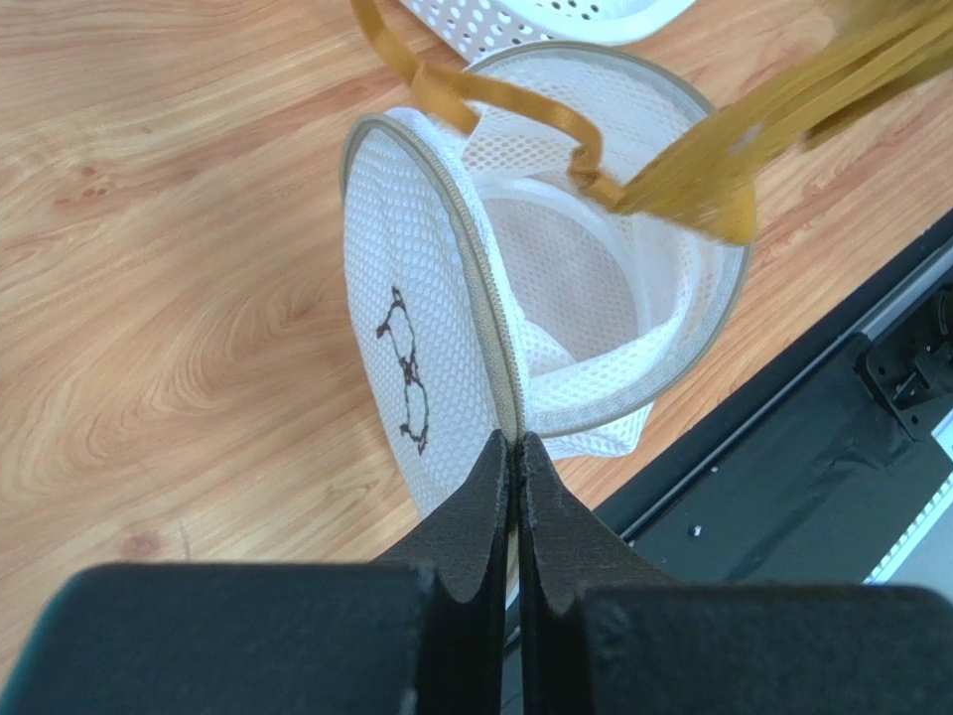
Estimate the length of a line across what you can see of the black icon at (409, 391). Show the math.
True size: about 4.0 cm
Edge pixels: (389, 309), (424, 450)
Size in pixels = sqrt((424 - 389)^2 + (450 - 309)^2) = 145 px
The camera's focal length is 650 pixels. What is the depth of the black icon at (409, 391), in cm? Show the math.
Depth = focal length * true size / size in pixels = 650 * 4.0 / 145 = 17.9 cm
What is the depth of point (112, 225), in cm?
30.3
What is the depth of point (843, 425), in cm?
41.9
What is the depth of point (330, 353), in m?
0.324
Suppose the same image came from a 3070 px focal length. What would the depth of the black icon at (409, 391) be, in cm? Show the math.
Depth = focal length * true size / size in pixels = 3070 * 4.0 / 145 = 84.7 cm
